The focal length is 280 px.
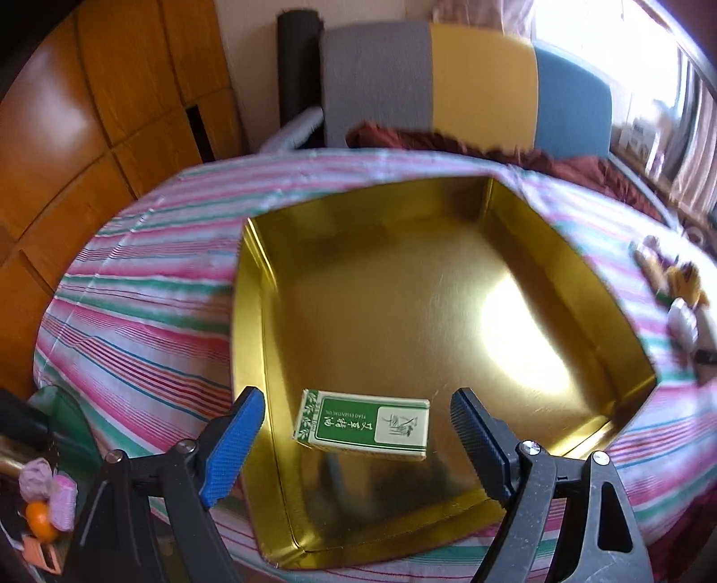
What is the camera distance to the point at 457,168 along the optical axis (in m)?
0.371

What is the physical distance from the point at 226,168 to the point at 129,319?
0.380 metres

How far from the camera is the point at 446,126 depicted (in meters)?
0.741

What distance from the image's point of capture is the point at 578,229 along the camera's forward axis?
0.910 feet

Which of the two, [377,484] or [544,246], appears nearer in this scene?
[377,484]

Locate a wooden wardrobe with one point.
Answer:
(90, 112)

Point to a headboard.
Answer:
(430, 77)

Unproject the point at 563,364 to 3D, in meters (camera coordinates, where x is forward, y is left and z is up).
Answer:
(0.176, -0.169, -0.042)

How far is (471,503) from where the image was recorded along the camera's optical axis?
13.1 centimetres

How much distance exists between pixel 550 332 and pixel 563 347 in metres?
0.018

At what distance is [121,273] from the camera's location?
31.3cm

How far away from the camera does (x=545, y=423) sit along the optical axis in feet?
0.501

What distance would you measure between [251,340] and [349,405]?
0.295 ft

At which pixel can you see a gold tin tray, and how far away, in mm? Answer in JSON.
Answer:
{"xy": [251, 314], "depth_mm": 203}

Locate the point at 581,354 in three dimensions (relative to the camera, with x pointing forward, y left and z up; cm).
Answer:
(17.8, -19.5, -3.5)

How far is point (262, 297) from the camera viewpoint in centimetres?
24.0

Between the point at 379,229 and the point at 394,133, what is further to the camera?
the point at 394,133

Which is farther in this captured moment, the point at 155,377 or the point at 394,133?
the point at 394,133

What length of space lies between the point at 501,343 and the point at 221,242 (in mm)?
327

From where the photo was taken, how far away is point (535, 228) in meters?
0.222
